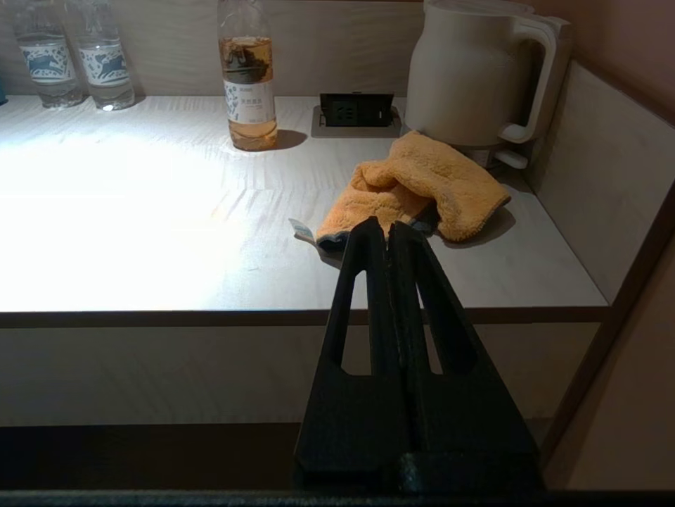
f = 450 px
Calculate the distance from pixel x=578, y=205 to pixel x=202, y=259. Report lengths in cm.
35.7 centimeters
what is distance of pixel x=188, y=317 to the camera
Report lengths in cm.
37.6 centimeters
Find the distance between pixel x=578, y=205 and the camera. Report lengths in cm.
41.5 centimeters
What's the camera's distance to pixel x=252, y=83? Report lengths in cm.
55.9 centimeters
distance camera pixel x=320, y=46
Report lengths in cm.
72.4 centimeters
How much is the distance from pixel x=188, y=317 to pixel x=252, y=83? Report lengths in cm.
32.0 centimeters
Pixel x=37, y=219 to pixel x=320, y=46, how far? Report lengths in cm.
47.7 centimeters
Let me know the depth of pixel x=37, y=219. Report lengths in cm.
48.3 centimeters
